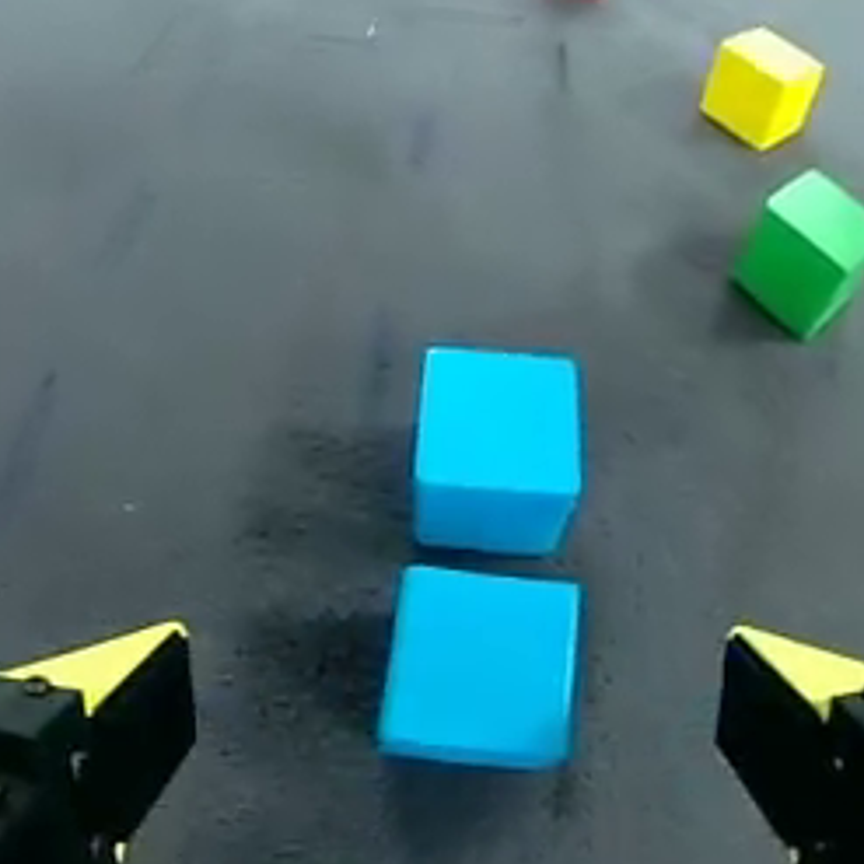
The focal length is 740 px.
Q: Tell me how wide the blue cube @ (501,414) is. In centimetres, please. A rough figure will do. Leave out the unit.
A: 3
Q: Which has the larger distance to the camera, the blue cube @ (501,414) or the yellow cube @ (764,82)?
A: yellow cube
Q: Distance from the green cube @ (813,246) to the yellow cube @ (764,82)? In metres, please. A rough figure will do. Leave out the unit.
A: 0.09
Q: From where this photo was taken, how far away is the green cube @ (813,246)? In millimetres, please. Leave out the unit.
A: 174
